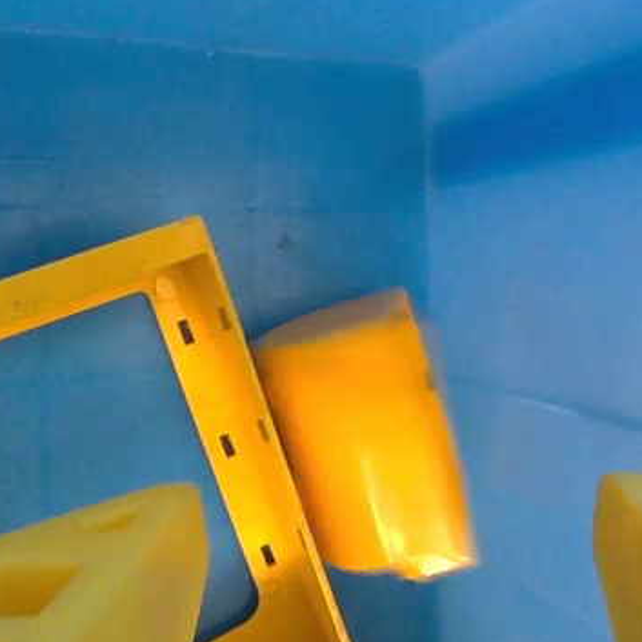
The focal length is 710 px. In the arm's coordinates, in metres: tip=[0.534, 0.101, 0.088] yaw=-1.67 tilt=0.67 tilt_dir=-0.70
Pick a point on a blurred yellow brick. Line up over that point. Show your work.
Blurred yellow brick: at (362, 433)
Going straight down, the gripper lands at: (309, 457)
Gap right in the image ≈ 0.008 m
Gap up in the image ≈ 0.005 m
Image right, in the arm's axes = (cos(yaw), sin(yaw)) = (cos(-1.67), sin(-1.67)) = (-0.099, -0.995)
Image up, in the arm's axes = (-sin(yaw), cos(yaw)) = (0.995, -0.099)
Move = gap right * image right + gap up * image up = 0.008 * (-0.099, -0.995) + 0.005 * (0.995, -0.099) = (0.004, -0.008) m
Target = tip + move = (0.534, 0.101) + (0.004, -0.008) = (0.538, 0.093) m
Length of the move = sqrt(0.004^2 + (-0.008)^2) = 0.009 m
Already lined up (within 0.02 m)? 0.009 < 0.02, so yes
